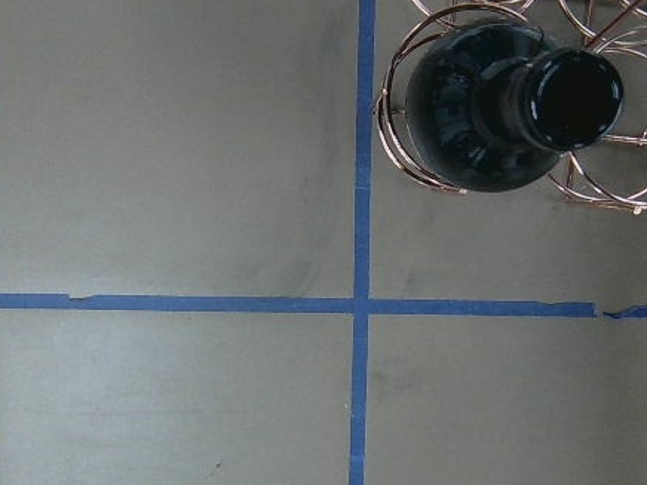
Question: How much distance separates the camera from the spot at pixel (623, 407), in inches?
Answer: about 17.6 inches

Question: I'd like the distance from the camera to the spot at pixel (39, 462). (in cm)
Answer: about 46.1 centimetres

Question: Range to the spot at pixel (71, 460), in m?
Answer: about 0.460 metres

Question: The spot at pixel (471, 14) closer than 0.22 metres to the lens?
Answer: nope

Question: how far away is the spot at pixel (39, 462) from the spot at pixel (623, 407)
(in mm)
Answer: about 392 millimetres

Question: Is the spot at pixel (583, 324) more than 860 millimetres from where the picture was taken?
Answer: nope

